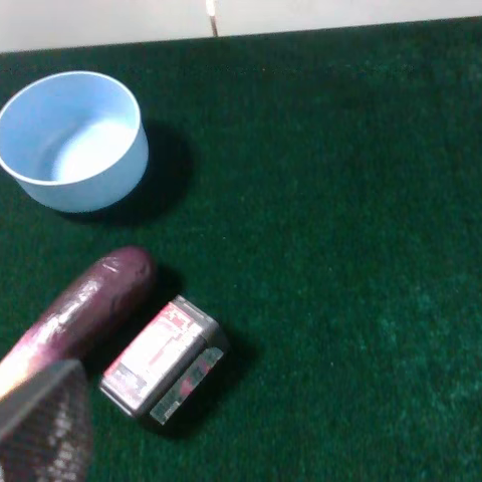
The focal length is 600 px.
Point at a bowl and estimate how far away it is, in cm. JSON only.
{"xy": [68, 136], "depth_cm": 53.5}
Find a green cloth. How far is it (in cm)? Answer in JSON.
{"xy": [388, 203], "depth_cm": 49.7}
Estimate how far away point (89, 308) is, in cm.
41.6
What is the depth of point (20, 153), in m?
0.498
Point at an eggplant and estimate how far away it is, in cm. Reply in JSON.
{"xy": [115, 285], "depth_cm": 42.4}
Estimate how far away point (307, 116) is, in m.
0.544
